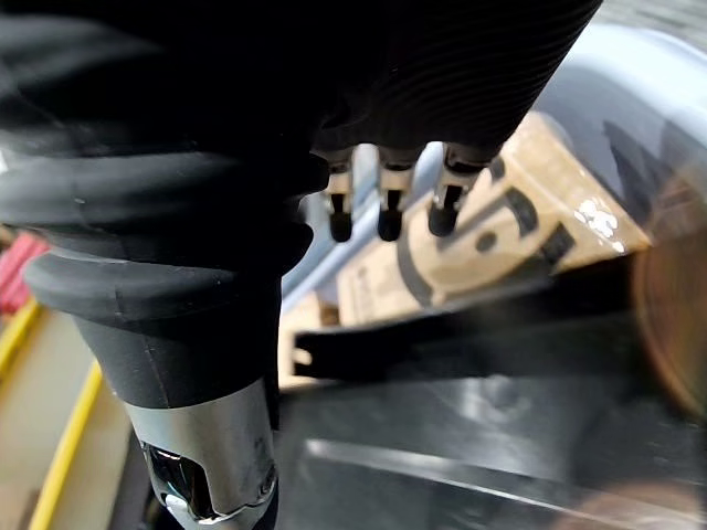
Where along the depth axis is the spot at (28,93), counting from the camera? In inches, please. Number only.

1.8

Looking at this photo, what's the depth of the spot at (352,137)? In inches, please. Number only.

3.7

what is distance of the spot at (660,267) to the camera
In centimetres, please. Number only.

12.9

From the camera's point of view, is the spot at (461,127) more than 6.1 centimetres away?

yes

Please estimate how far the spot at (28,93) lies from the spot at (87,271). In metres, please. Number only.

0.030

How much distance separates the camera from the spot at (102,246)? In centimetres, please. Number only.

6.0

